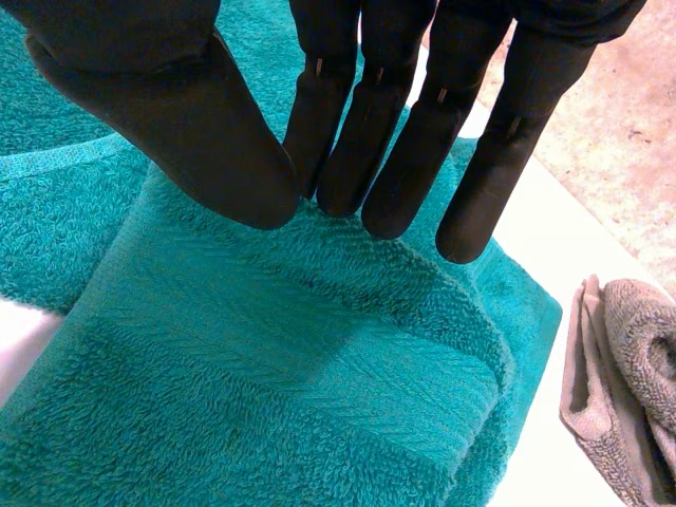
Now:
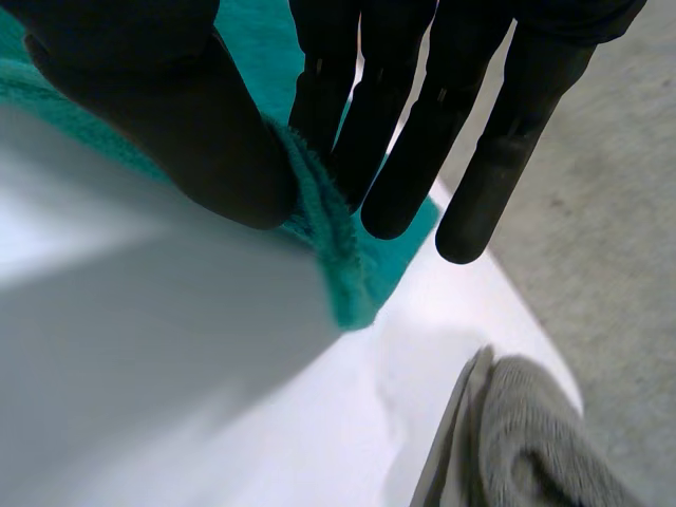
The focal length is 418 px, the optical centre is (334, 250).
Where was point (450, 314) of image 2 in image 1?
[552, 250]
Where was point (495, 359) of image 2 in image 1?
[602, 284]
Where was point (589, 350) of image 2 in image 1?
out of view
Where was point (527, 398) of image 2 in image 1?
[648, 300]
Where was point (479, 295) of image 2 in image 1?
[571, 232]
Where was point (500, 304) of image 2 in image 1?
[591, 239]
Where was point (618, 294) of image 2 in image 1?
out of view
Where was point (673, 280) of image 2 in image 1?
out of view
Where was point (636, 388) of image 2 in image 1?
out of view
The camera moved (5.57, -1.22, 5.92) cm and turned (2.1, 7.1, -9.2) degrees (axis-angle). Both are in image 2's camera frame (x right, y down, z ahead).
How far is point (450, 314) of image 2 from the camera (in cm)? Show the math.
In image 1: (552, 250)
Lens distortion: small
Corrected for the turn = (552, 250) rotated by (-2.1, -7.1, 9.2) degrees = (487, 294)
Disparity in x = 487 - 450 = 37 px
Pixels from centre = 487 - 334 = 153 px
Depth = (focal length · move right - pixels from centre · move ahead) / disparity = (418 · 5.57 - 153 · 5.92) / 37 = (2328.26 - 905.76) / 37 = 1422.5 / 37 = 38.4 cm
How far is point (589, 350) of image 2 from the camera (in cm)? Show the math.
In image 1: out of view, so can't triangulate
Depth by eye ≈ 55.6 cm
